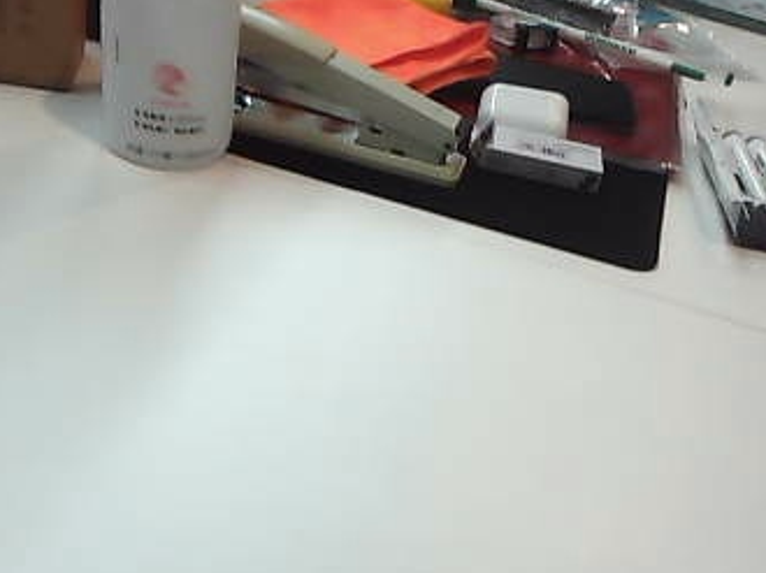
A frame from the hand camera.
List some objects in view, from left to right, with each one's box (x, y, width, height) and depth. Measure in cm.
- black mouse pad: [232, 135, 437, 136]; 58.2 cm
- stapler: [234, 5, 233, 181]; 58.2 cm

